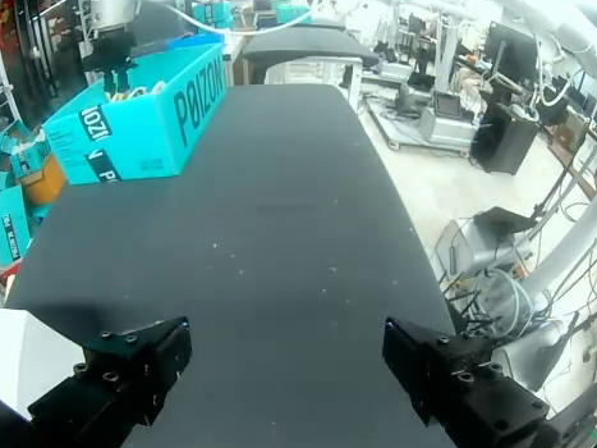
<question>Is distance camera to pixel (381, 120) smaller than 99 cm? Answer yes or no.</question>
<answer>No</answer>
<question>Is pixel (467, 65) more distant from the camera than 90 cm? Answer yes or no.</question>
<answer>Yes</answer>
<question>Am I right that pixel (372, 54) is closer to the camera than pixel (329, 193), or not? Answer yes or no.</question>
<answer>No</answer>
<question>Please tell me the depth of pixel (370, 337) as seen from the camera. Report lengths in cm. Roughly is fine.</question>
<answer>About 27 cm</answer>
<question>distance from camera to pixel (416, 275) in cm? Roughly is fine.</question>
<answer>About 33 cm</answer>
<question>Give the depth of pixel (54, 223) relative to the camera. Report lengths in cm. Roughly is fine.</question>
<answer>About 36 cm</answer>
